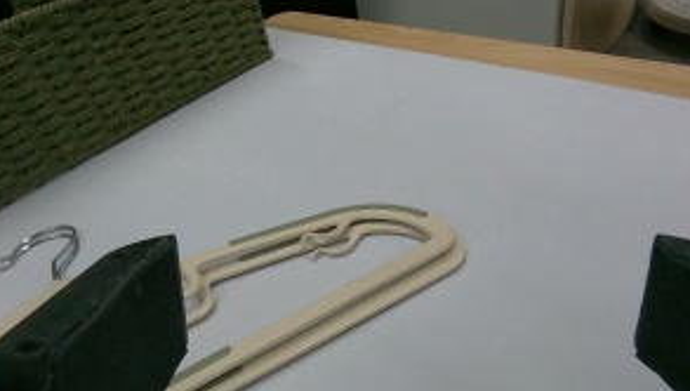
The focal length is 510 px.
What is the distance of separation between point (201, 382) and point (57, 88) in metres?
0.29

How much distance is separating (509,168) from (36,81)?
357mm

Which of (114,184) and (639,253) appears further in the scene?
(114,184)

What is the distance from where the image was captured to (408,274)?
27.1 centimetres

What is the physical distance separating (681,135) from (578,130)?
0.207ft

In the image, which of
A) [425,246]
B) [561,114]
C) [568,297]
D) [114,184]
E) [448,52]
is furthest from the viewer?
[448,52]

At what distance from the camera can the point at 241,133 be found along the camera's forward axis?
17.30 inches

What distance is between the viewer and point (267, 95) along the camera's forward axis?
48.9 centimetres

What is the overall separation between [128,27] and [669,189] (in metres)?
0.42

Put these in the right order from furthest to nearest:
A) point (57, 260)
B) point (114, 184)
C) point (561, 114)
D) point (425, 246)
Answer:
point (114, 184) > point (561, 114) > point (57, 260) > point (425, 246)

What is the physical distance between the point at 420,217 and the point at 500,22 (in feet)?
4.59

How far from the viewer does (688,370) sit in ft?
0.26

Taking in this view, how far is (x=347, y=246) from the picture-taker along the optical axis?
0.980 ft

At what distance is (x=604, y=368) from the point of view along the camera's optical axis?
20.9 centimetres

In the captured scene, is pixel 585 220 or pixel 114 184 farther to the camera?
pixel 114 184

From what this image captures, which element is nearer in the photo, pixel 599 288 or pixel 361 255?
pixel 599 288

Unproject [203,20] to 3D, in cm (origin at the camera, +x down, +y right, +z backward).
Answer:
(-16.2, -13.0, -48.8)

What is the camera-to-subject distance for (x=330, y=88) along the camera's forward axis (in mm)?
476

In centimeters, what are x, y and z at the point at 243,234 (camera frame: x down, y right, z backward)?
(2.5, -6.4, -33.0)

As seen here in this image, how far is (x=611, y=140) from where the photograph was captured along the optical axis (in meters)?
0.34

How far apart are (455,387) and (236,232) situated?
0.581 ft

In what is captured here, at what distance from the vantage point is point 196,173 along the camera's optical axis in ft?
1.32

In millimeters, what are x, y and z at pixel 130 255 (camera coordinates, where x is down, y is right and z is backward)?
(10, -35, -84)
